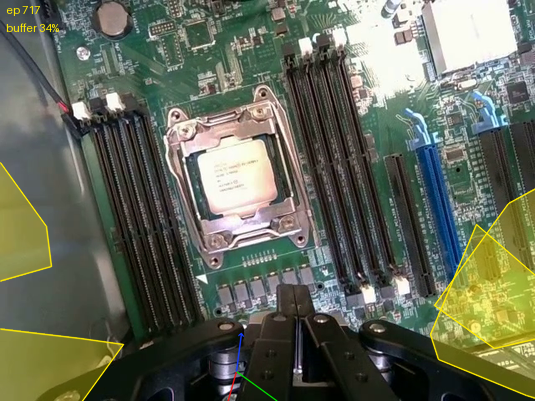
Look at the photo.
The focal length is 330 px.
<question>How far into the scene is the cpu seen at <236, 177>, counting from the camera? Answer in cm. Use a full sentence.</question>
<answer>Looking through the camera, the cpu seen at <236, 177> is about 19.8 centimeters away.</answer>
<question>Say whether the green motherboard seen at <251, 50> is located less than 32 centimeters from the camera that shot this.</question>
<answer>Yes</answer>
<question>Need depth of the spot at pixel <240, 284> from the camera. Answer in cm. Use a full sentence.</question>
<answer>Along the camera's viewing axis, the spot at pixel <240, 284> is 20.3 centimeters out.</answer>
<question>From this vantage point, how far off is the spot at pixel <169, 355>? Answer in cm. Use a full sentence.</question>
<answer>The z-distance from the camera to the spot at pixel <169, 355> is 8.7 centimeters.</answer>
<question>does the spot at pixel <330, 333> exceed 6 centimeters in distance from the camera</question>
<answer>Yes</answer>
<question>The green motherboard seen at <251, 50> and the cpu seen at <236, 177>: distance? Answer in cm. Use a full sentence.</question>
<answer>Measured in 3D, the distance from the green motherboard seen at <251, 50> to the cpu seen at <236, 177> is 8.0 centimeters.</answer>
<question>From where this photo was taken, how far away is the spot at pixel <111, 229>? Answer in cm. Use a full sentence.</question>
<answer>The estimated depth of the spot at pixel <111, 229> from the camera is 20.7 centimeters.</answer>
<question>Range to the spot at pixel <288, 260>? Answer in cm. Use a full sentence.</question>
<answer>As far as I can tell, the spot at pixel <288, 260> is 20.7 centimeters from the camera.</answer>
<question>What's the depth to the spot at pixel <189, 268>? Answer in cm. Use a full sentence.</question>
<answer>The picture puts the spot at pixel <189, 268> at a depth of 20.6 centimeters.</answer>
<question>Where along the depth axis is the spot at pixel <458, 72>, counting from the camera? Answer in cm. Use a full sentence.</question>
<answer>The distance between the lens and the spot at pixel <458, 72> is 20.2 centimeters.</answer>
